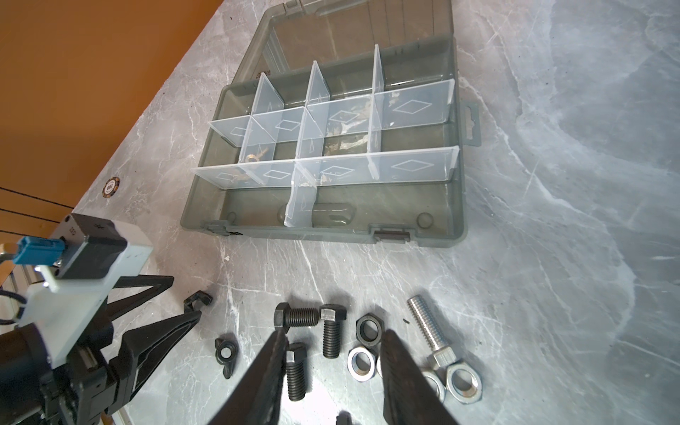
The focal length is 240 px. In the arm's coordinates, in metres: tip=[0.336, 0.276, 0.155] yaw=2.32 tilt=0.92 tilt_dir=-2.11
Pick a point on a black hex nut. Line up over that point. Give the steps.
Black hex nut: at (369, 330)
Going straight down, the gripper lands at: (383, 325)
Error right in the image ≈ -0.013 m
Error up in the image ≈ -0.003 m
Image right, in the arm's axes = (cos(yaw), sin(yaw)) = (cos(2.32), sin(2.32)) = (-0.681, 0.732)
Image up, in the arm's axes = (-sin(yaw), cos(yaw)) = (-0.732, -0.681)
Move = error right * image right + error up * image up = -0.013 * (-0.681, 0.732) + (-0.003) * (-0.732, -0.681) = (0.011, -0.007) m
Target = tip + move = (0.336, 0.276) + (0.011, -0.007) = (0.347, 0.269) m
Length of the move = sqrt(0.011^2 + (-0.007)^2) = 0.013 m
Lined up to begin with (within 0.02 m)? 0.013 < 0.02, so yes
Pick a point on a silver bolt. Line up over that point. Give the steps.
Silver bolt: at (429, 333)
Going straight down, the gripper lands at: (383, 325)
Error right in the image ≈ 0.038 m
Error up in the image ≈ -0.006 m
Image right, in the arm's axes = (cos(yaw), sin(yaw)) = (cos(2.32), sin(2.32)) = (-0.681, 0.732)
Image up, in the arm's axes = (-sin(yaw), cos(yaw)) = (-0.732, -0.681)
Move = error right * image right + error up * image up = 0.038 * (-0.681, 0.732) + (-0.006) * (-0.732, -0.681) = (-0.021, 0.032) m
Target = tip + move = (0.336, 0.276) + (-0.021, 0.032) = (0.315, 0.308) m
Length of the move = sqrt((-0.021)^2 + 0.032^2) = 0.038 m
Lined up to begin with (within 0.02 m)? 0.038 >= 0.02, so no
